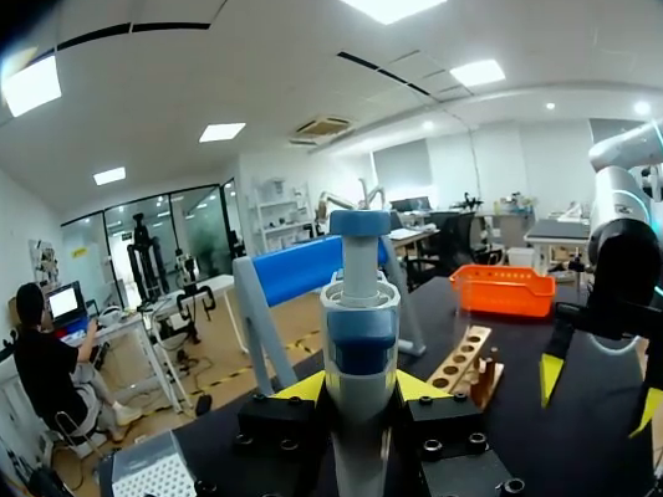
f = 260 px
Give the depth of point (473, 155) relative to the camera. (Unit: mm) Around 4662 mm
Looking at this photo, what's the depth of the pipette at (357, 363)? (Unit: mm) Around 94 mm
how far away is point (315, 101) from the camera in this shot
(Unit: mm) Around 3200 mm
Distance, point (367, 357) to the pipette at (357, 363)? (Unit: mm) Around 5 mm
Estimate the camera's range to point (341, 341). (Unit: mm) Around 92 mm
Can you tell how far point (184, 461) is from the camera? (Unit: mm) Around 234 mm
